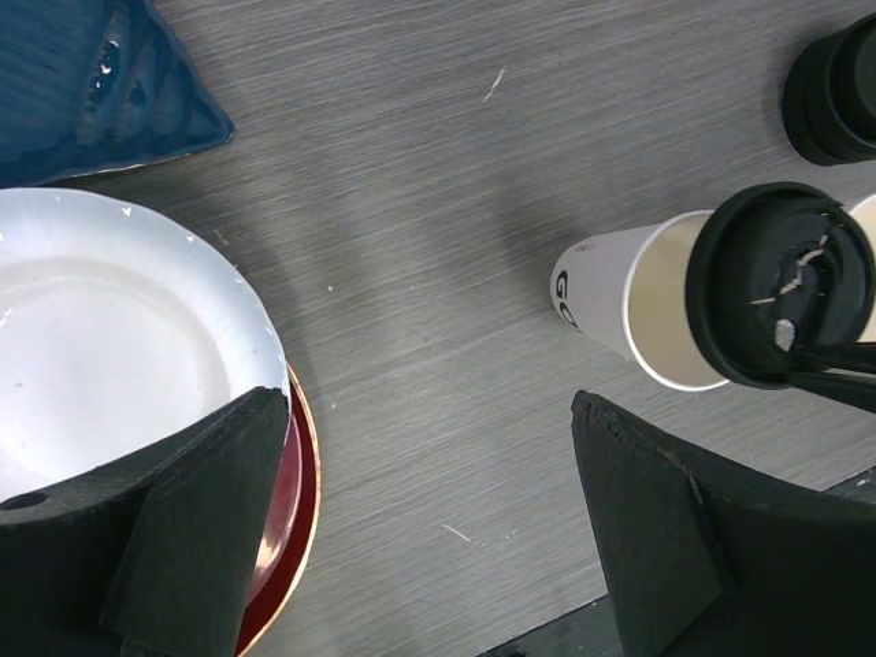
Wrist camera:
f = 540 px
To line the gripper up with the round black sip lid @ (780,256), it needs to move 0.139 m right.
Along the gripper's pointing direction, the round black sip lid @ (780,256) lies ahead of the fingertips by 0.075 m.
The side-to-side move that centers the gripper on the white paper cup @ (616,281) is 0.089 m right.
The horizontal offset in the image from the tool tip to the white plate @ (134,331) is 0.161 m left.
